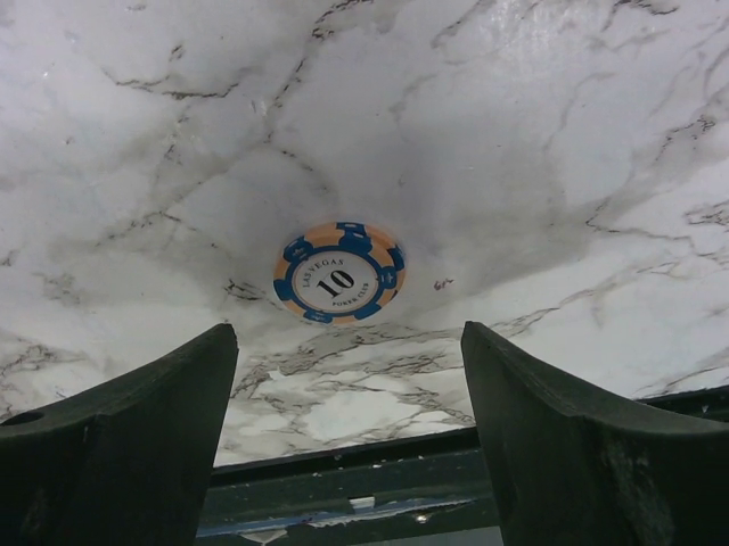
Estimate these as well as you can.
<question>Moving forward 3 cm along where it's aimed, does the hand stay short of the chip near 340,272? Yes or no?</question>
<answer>No.</answer>
